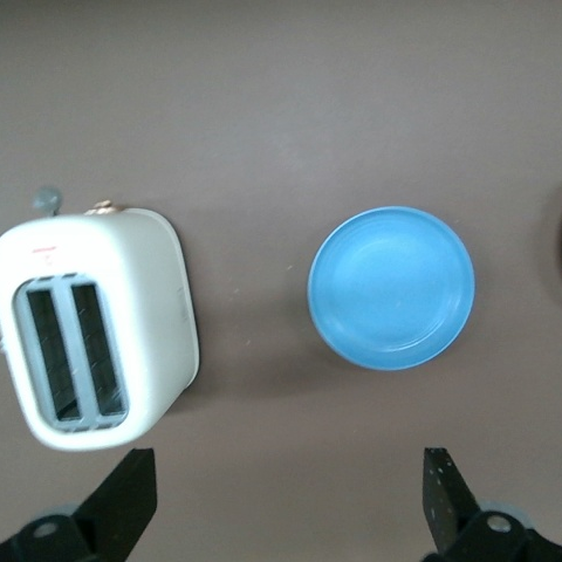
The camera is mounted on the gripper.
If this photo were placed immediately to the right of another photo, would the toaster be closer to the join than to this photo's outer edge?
yes
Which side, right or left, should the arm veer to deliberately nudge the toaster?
left
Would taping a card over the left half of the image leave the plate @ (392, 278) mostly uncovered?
yes
